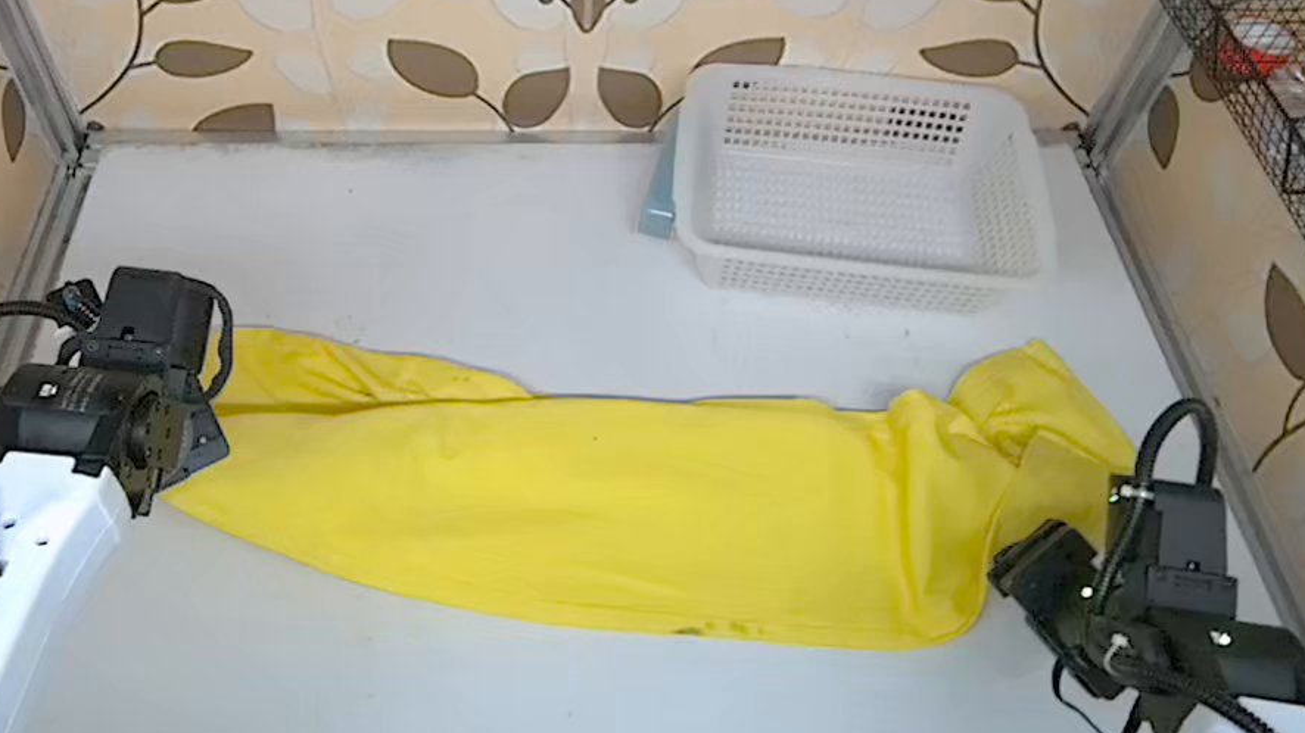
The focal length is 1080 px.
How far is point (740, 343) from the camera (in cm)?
106.2
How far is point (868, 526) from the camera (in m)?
0.92
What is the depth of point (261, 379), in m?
1.02
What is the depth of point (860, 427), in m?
0.97
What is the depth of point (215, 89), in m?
1.21
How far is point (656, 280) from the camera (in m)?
1.12
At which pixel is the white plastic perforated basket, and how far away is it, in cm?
(790, 183), 119.0 cm
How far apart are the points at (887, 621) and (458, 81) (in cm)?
69.3
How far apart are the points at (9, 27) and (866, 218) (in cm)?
93.0
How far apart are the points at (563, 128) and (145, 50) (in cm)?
47.2
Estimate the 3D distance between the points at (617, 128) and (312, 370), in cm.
46.5
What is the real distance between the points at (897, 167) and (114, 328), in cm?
87.3
